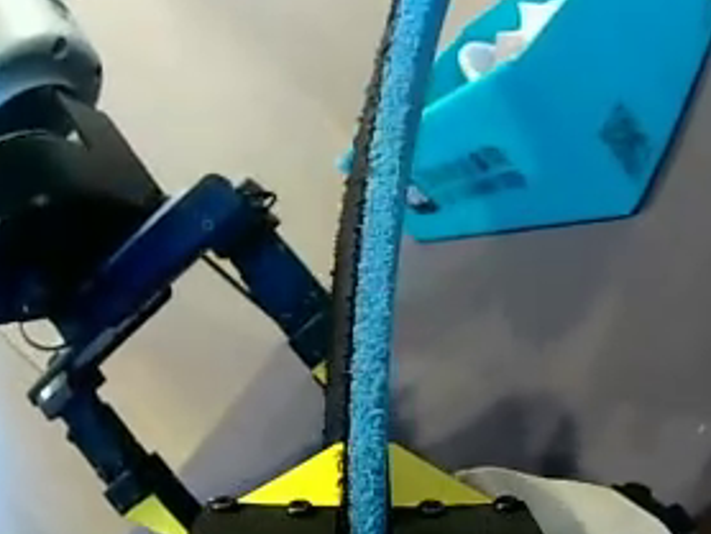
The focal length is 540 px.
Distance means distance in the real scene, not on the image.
How far is pixel [482, 338] located from pixel [136, 397]? Roughly is fine. Reply in plain English.
Answer: Somewhere around 5 feet.
How far is pixel [328, 1] located from pixel [1, 348]? Roughly is fine. Reply in plain English.
Answer: Somewhere around 6 feet.
How far is pixel [277, 389] located from pixel [367, 60]? Roughly is fine. Reply in plain English.
Answer: Somewhere around 5 feet.
Pixel [277, 389] is it farther from camera than pixel [482, 338]? Write 1 for yes and 0 for no.
Answer: 1
